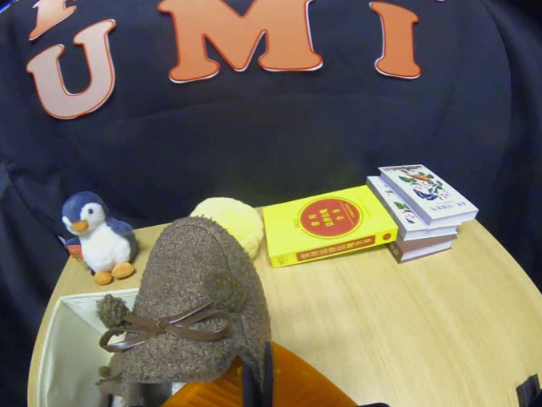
[INFO] estimated depth of the orange ribbed lid at <300, 392>: 7.5 cm.
[INFO] the open cream fabric storage box at <71, 364> to the point at <157, 163> dist: 61.4 cm.
[INFO] depth to the point at <427, 371>: 27.4 cm.
[INFO] camera range to the open cream fabric storage box at <71, 364>: 21.3 cm.
